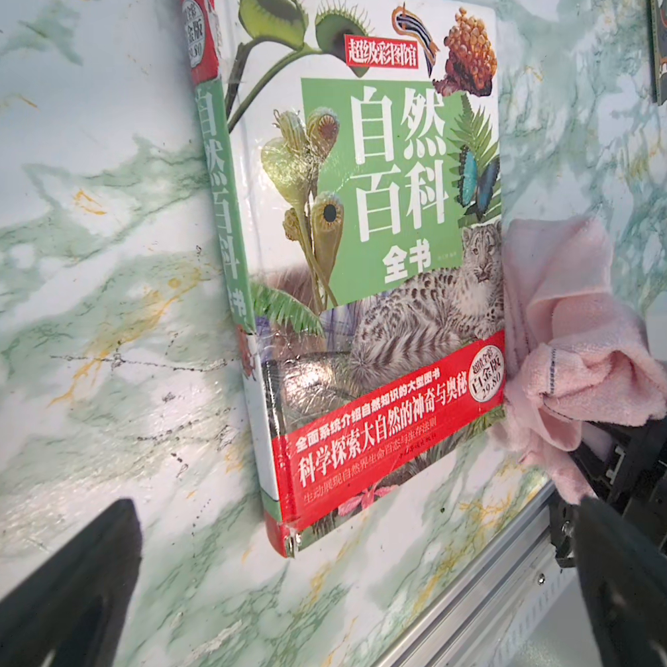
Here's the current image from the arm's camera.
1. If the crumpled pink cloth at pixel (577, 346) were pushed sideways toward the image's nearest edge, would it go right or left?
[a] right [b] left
a
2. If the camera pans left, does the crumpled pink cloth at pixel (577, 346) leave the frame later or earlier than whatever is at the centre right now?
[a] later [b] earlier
b
